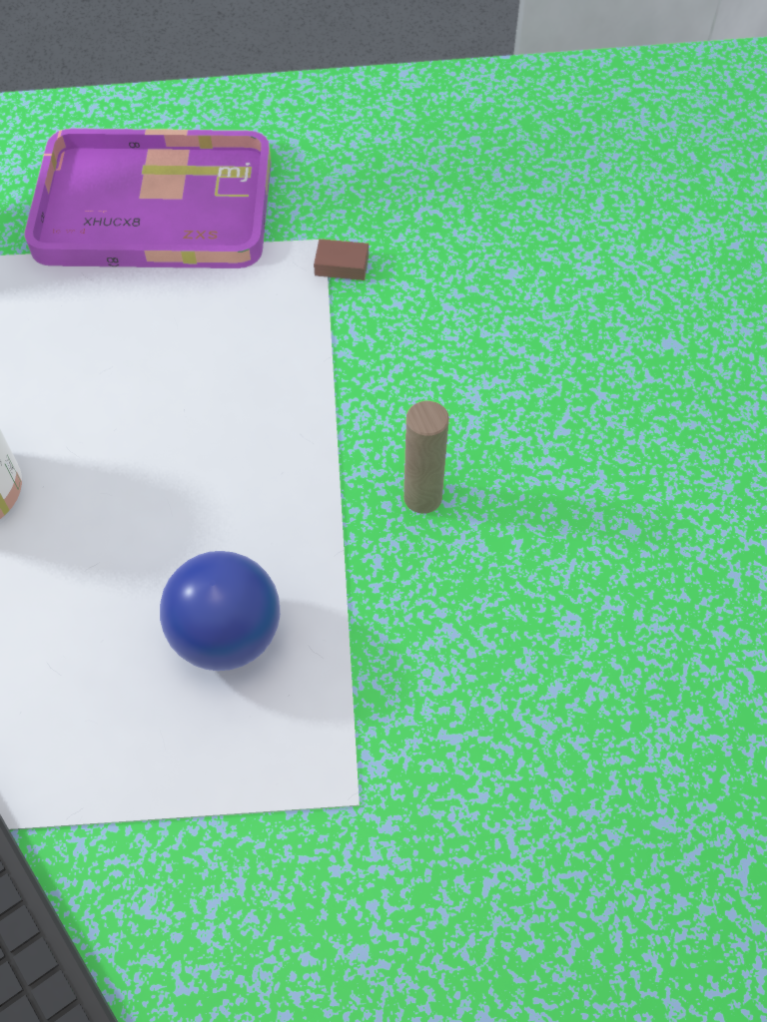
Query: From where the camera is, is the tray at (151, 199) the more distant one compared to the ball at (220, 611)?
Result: Yes
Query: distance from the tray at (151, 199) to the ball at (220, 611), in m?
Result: 0.383
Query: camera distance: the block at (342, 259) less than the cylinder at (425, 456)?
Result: No
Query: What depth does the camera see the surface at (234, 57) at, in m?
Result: 2.022
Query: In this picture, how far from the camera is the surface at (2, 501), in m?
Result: 0.687
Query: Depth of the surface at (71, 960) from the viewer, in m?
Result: 0.555
